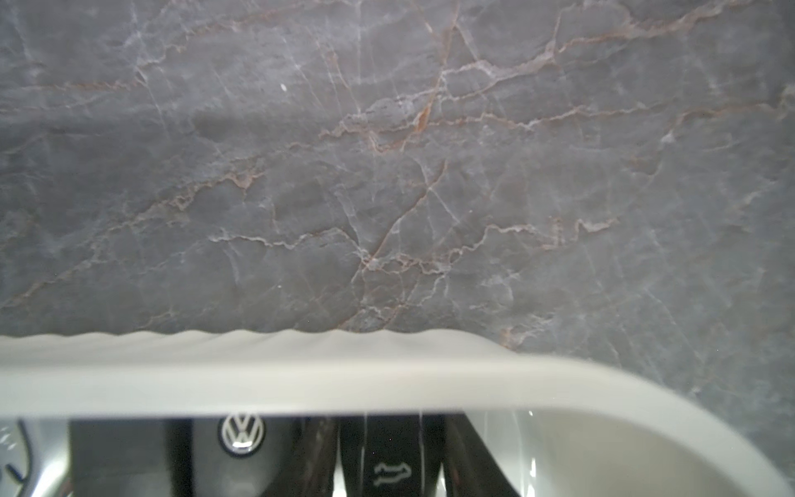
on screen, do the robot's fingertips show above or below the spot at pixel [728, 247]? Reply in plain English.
In the shot, the robot's fingertips are below the spot at pixel [728, 247].
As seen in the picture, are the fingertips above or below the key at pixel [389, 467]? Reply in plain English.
In the picture, the fingertips are above the key at pixel [389, 467].
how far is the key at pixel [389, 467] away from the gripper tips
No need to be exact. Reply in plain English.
About 20 mm straight-line.
